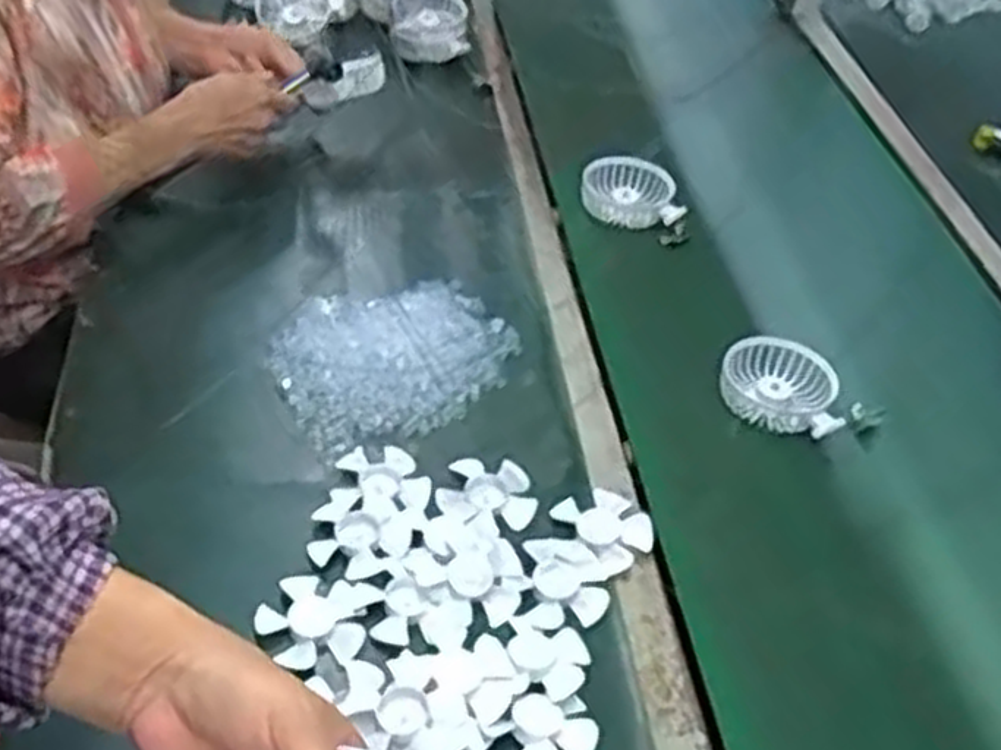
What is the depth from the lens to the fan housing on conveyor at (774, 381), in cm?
93.4
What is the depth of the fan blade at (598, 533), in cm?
80.8
